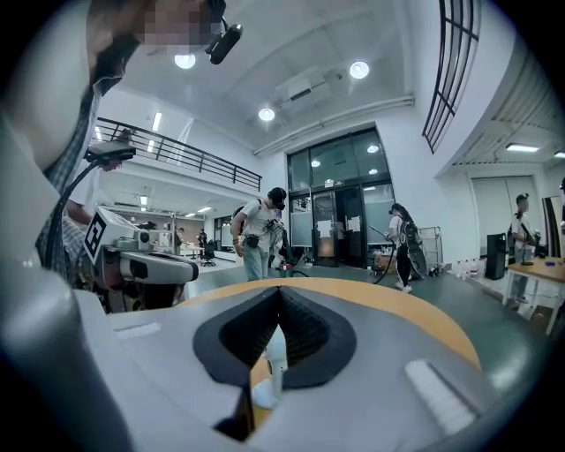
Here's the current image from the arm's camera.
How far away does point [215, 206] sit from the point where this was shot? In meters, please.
Approximately 3.163 meters

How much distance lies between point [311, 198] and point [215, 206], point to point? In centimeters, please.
Approximately 237.3 centimeters

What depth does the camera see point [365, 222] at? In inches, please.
Approximately 92.1 inches

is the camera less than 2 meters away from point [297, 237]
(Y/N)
N

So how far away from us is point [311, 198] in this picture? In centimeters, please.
Approximately 287.2 centimeters

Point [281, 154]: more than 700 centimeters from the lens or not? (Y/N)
N

